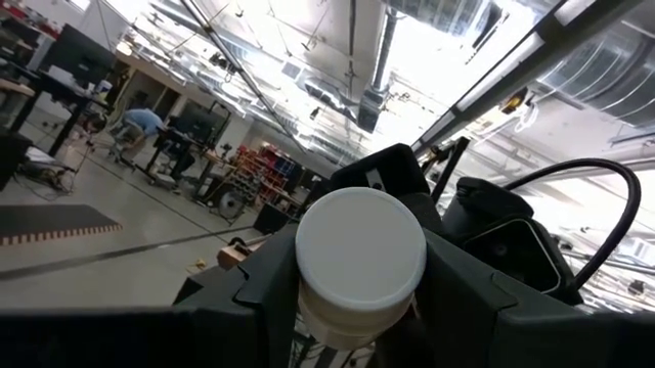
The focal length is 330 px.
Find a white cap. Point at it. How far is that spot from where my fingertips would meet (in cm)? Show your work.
Where the fingertips would meet: at (360, 244), depth ≈ 11.0 cm
White cap: at (360, 238), depth ≈ 9.1 cm
Forward = object depth - fingertip depth = 9.1 - 11.0 = -1.9 cm
Right of the fingertips ≈ -0.2 cm
Down from the fingertips ≈ -0.5 cm
Distance = √(forward² + right² + down²) = √((-1.9)² + (-0.2)² + (-0.5)²) = 2.0 cm
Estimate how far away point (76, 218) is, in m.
3.175
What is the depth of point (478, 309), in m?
0.065
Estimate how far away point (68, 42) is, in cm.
354.0
